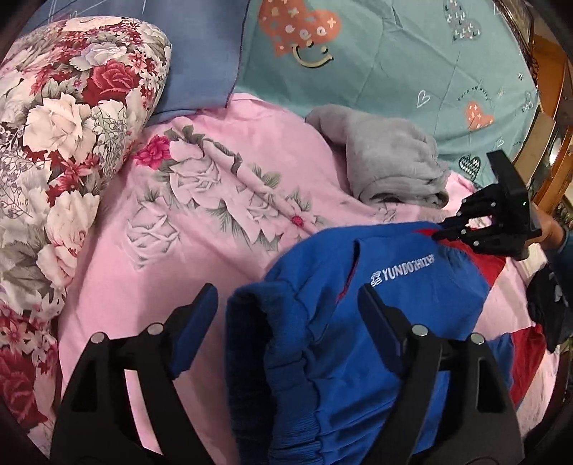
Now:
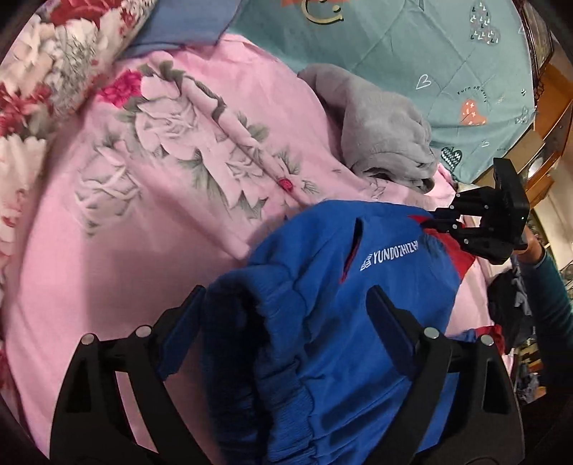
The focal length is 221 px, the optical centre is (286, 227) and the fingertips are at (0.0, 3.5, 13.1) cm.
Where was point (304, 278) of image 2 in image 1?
[304, 290]
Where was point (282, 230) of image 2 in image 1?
[287, 254]
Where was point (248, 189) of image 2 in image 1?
[266, 228]
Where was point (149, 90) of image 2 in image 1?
[177, 153]
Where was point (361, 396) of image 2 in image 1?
[371, 400]
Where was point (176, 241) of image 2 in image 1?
[208, 270]
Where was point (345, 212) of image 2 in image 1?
[342, 237]
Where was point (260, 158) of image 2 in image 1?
[274, 201]
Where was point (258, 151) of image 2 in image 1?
[271, 196]
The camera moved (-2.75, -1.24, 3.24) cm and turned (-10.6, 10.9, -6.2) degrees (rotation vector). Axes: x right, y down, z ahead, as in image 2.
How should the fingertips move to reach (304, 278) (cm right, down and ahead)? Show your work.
In image 1: (304, 290)
Lens distortion: small
Without the rotation = (304, 290) rotated by (10.6, -10.9, 6.2) degrees = (257, 247)
Disparity in x = 257 - 304 = -47 px
Pixels from centre = 257 - 286 = -29 px
Depth = (focal length * move right - pixels from centre * move ahead) / disparity = (221 * (-2.75) - (-29) * 3.24) / (-47) = (-607.75 - (-93.96)) / (-47) = -513.79 / (-47) = 10.9 cm
Right of the camera = (x - centre x) * depth / focal length = (304 - 286) * 10.9 / 221 = 0.9 cm
Down from the camera = (y - centre y) * depth / focal length = (278 - 227) * 10.9 / 221 = 2.5 cm
From the fingertips = (right, down, depth) - fingertips = (0.9, 2.5, 10.9) - (0.0, 3.5, 13.1) = (0.9, -1.0, -2.2) cm
Between the fingers? maybe
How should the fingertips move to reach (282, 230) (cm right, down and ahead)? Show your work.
In image 1: (287, 254)
Lens distortion: small
Without the rotation = (287, 254) rotated by (10.6, -10.9, 6.2) degrees = (244, 211)
Disparity in x = 244 - 282 = -38 px
Pixels from centre = 244 - 286 = -42 px
Depth = (focal length * move right - pixels from centre * move ahead) / disparity = (221 * (-2.75) - (-42) * 3.24) / (-38) = (-607.75 - (-136.08)) / (-38) = -471.67 / (-38) = 12.4 cm
Right of the camera = (x - centre x) * depth / focal length = (282 - 286) * 12.4 / 221 = -0.2 cm
Down from the camera = (y - centre y) * depth / focal length = (230 - 227) * 12.4 / 221 = 0.2 cm
From the fingertips = (right, down, depth) - fingertips = (-0.2, 0.2, 12.4) - (0.0, 3.5, 13.1) = (-0.2, -3.3, -0.7) cm
Between the fingers? no
